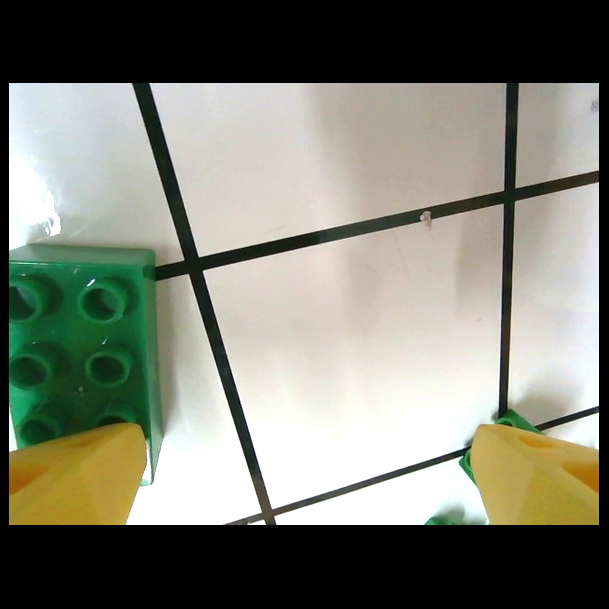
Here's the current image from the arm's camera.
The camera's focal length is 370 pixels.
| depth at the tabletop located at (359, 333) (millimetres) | 122 |
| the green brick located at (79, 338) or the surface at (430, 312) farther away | surface at (430, 312) |
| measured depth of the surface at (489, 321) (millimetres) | 132 |
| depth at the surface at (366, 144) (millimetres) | 103 |
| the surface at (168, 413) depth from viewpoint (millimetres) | 117 |
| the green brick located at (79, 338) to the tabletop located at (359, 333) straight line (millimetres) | 80 |
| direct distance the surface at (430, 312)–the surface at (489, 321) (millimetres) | 25 |
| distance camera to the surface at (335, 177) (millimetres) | 104 |
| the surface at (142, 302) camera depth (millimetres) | 89 |
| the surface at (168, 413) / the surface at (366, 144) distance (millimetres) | 101 |
